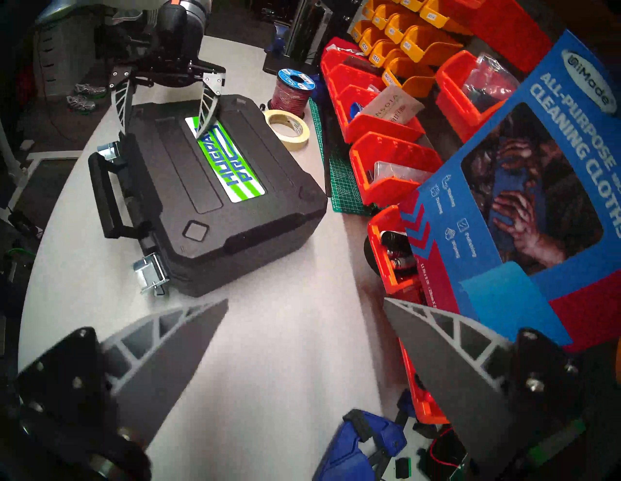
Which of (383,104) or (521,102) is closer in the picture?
(521,102)

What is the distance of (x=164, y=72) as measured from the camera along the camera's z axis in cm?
27.0

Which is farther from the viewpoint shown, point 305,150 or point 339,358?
point 305,150

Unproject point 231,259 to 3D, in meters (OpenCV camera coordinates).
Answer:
(-0.081, 0.023, 0.252)

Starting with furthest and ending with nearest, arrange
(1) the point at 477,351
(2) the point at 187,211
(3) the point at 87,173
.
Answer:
1. (3) the point at 87,173
2. (2) the point at 187,211
3. (1) the point at 477,351

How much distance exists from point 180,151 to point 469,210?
1.010ft

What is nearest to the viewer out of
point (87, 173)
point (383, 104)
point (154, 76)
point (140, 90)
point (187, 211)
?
point (187, 211)

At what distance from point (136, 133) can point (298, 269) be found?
0.939 feet

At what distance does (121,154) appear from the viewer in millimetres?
277

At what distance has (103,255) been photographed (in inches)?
10.92

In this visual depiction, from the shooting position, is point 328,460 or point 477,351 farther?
point 328,460

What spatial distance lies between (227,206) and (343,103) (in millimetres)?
353

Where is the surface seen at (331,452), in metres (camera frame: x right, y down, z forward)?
(0.030, 0.257, 0.245)

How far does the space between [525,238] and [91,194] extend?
0.509 m

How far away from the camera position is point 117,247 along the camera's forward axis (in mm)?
289

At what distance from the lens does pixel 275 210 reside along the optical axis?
0.271m

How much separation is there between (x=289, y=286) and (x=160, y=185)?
215 millimetres

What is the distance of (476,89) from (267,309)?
15.10 inches

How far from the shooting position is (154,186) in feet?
0.762

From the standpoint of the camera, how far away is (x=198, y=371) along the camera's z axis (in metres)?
0.256

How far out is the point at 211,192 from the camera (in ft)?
0.831

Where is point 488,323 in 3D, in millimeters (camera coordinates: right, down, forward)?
(139, 65, 160)

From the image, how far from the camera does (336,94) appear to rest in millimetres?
470
